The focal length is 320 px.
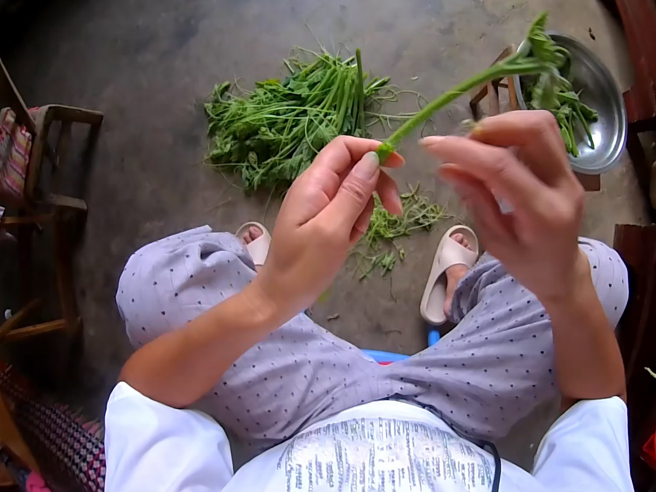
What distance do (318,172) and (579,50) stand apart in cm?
57.9

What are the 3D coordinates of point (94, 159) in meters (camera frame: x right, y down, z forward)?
(-0.786, -0.278, 0.824)

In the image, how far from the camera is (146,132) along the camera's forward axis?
80.2 cm

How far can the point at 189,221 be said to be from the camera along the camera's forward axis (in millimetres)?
825

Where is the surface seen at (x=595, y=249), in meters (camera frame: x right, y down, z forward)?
(0.302, 0.005, 0.268)

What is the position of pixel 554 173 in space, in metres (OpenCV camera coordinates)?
(0.115, -0.037, 0.131)

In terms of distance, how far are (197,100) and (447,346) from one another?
2.775 ft

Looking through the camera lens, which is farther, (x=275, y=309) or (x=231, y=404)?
(x=231, y=404)

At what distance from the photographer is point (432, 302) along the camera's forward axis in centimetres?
72.7

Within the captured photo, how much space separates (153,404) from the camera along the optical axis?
0.237 m

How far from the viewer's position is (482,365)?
354 millimetres

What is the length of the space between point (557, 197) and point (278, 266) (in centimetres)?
16.2

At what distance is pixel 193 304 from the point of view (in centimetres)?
31.4

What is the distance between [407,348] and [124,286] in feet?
2.360

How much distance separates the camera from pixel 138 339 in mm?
298

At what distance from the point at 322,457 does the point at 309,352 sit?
9.23 inches

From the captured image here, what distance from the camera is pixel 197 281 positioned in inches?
13.15

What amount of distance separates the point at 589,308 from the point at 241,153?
0.767m

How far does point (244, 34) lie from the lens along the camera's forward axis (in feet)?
2.426
